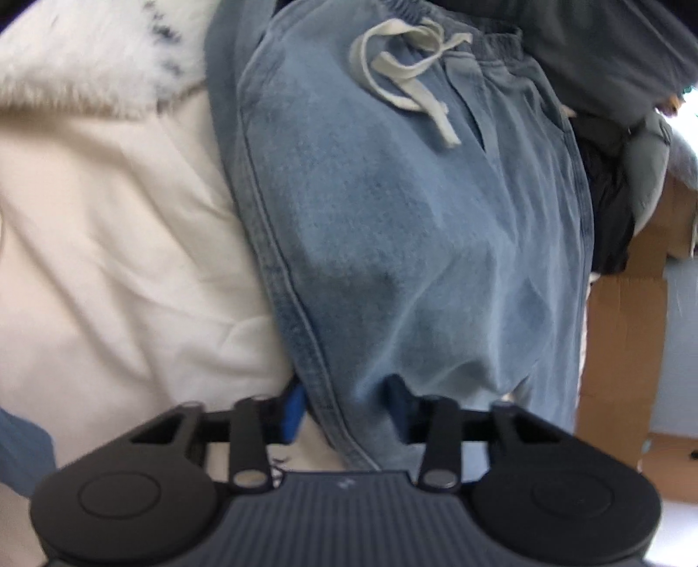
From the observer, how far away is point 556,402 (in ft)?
1.382

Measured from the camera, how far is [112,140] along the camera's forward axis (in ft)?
0.303

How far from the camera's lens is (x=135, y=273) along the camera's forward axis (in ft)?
0.368

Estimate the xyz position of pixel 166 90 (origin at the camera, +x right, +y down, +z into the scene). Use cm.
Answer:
(-7.3, -9.1, 9.7)

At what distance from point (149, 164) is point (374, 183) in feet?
0.311

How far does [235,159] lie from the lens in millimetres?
116

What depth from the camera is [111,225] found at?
104mm

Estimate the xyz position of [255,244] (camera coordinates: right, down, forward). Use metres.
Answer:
(-0.036, -0.026, 0.128)

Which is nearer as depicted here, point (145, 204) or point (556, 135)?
point (145, 204)

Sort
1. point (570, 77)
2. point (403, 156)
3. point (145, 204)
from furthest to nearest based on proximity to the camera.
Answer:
1. point (570, 77)
2. point (403, 156)
3. point (145, 204)

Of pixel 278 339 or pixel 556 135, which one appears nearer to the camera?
pixel 278 339

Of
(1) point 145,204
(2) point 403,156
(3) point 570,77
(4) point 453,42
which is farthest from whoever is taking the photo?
(3) point 570,77

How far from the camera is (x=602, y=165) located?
1.144ft

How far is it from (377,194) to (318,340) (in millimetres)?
69

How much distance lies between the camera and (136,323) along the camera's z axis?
0.115 meters

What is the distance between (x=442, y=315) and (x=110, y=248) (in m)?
0.156

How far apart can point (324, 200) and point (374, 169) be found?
29 millimetres

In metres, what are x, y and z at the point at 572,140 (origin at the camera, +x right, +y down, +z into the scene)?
(0.321, -0.236, 0.322)

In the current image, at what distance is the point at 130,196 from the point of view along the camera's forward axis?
0.346 ft

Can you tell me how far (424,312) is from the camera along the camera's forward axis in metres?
0.153

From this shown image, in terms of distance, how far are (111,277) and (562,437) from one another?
165 mm

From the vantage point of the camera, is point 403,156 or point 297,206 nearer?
point 297,206

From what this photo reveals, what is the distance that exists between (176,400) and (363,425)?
93mm
